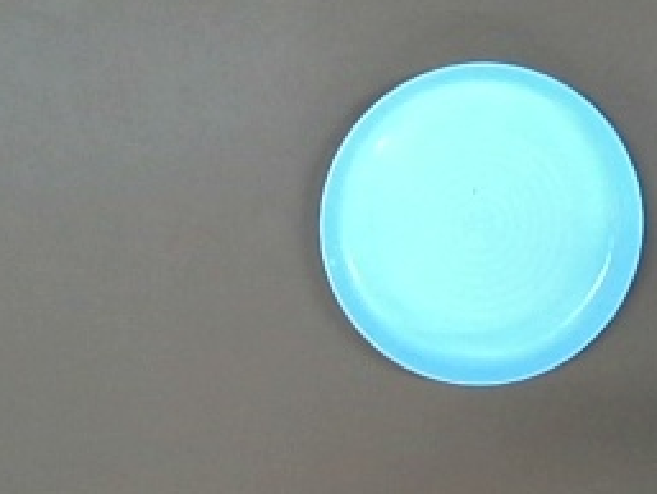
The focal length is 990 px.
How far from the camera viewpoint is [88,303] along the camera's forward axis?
62.0 cm

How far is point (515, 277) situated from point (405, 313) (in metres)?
0.069

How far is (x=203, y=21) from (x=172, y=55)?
27mm

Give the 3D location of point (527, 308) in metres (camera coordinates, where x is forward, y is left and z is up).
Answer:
(0.585, -0.119, -0.037)

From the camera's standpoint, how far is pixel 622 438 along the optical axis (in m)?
0.593

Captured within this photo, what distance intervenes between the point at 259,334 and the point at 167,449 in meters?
0.095

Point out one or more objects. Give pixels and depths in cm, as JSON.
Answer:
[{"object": "blue plate", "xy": [481, 221], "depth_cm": 58.4}]

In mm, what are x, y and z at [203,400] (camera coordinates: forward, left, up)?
(618, 77, -96)

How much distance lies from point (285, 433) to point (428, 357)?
0.340 ft

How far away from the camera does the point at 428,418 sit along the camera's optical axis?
0.605 metres

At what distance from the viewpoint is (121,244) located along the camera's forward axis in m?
0.614

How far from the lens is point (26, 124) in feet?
2.013

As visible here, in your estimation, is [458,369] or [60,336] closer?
[458,369]

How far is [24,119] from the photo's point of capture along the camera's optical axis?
0.613 metres

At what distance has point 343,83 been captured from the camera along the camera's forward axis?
591 millimetres

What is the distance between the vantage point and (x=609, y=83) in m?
0.575
